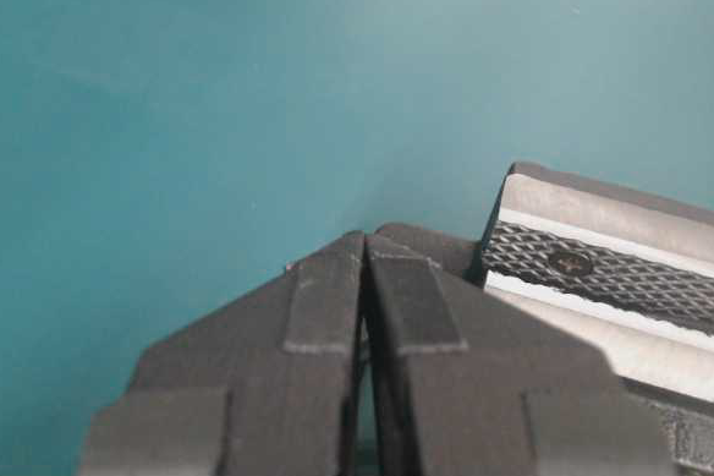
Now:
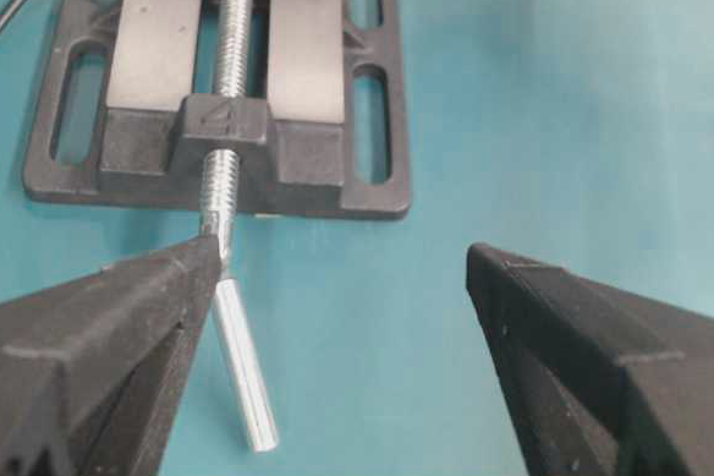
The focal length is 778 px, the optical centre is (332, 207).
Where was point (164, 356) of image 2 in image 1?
on the gripper
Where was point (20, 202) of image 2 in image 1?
out of view
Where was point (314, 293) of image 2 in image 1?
out of view
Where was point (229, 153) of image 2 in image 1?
out of view
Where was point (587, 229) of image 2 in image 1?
out of view
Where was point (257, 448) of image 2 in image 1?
out of view
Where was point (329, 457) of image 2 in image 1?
out of view
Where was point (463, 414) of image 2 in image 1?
out of view
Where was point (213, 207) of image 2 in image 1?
out of view
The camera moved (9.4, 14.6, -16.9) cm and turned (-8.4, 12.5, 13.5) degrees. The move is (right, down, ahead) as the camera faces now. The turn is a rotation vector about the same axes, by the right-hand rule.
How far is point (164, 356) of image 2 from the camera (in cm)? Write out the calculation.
Same point in image 1: it moves with the camera, so can't triangulate
Depth by eye ≈ 13.8 cm
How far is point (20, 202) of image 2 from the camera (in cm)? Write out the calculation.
Same point in image 1: out of view, so can't triangulate
Depth by eye ≈ 30.9 cm
